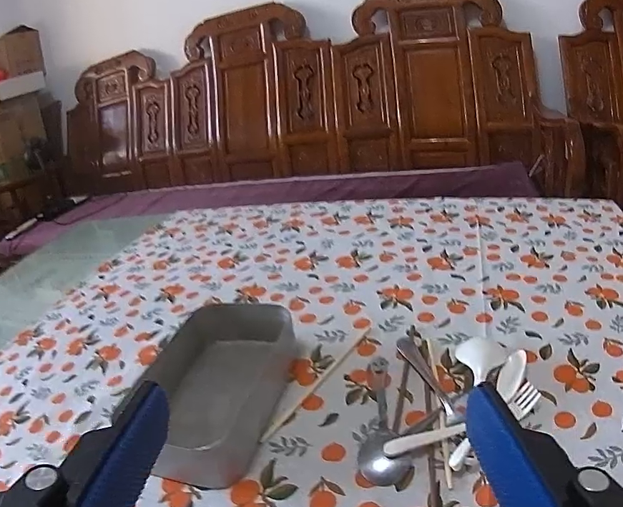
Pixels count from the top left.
what depth is the empty grey metal tray at (205, 457) at
Measure in m. Number only.
Answer:
0.31
Which would the camera see as farther away: the point at (503, 187) or the white fork at (523, 400)?
Answer:
point at (503, 187)
Report the depth value at the metal spoon at (382, 461). Measure in m. Number only.
Answer:
0.33
What's the camera depth reading for the point at (426, 431)? Measure in m. Number only.
Answer:
0.35
I want to know how far the point at (365, 206) is from the camera. Measure in m. Number only.
Answer:
0.88
What depth would a depth sensor at the camera report for the point at (242, 322)? Measure in m. Number only.
Answer:
0.51
Is the point at (425, 280) further back in the scene than the point at (187, 397)? Reply YES or NO.
Answer:
YES
Does the point at (257, 193) sit beyond the 3m mark from the camera? Reply YES or NO.
Answer:
NO
